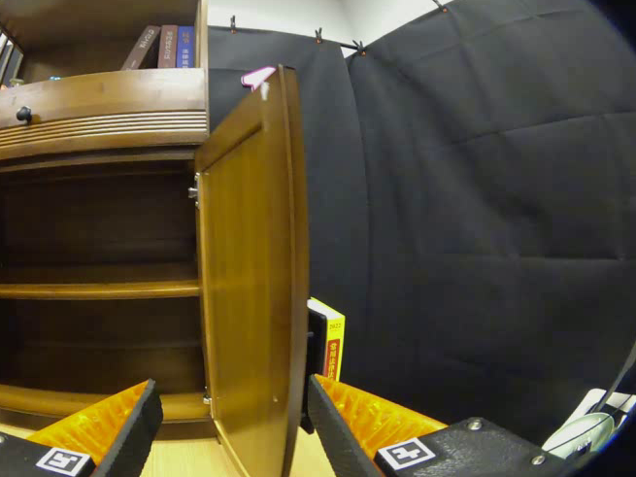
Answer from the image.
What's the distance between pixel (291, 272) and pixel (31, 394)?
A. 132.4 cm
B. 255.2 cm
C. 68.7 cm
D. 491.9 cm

C

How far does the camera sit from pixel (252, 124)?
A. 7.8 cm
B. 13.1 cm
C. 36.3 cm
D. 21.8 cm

D

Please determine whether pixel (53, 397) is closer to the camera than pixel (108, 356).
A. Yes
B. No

A

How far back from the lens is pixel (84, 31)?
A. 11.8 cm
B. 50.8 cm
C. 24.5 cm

B

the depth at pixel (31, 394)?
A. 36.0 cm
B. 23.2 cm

A

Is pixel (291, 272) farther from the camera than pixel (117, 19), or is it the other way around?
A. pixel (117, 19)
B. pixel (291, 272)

A

